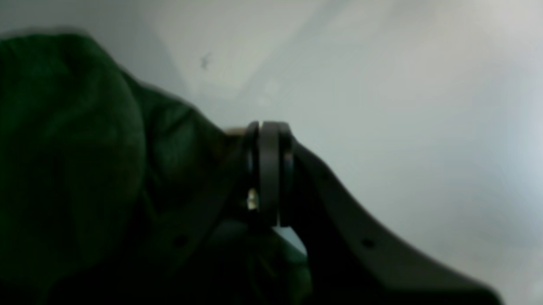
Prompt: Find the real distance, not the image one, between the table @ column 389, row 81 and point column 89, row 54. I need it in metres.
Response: They're about 0.161 metres apart.

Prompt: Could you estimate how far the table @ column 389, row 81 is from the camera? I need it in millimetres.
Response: 111 millimetres or so.

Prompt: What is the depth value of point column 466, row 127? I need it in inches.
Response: I'd say 4.0 inches.

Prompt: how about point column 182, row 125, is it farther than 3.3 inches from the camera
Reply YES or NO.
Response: YES

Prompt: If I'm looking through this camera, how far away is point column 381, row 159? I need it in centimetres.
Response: Estimated at 11.0 centimetres.

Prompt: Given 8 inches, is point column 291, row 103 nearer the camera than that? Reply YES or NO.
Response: YES

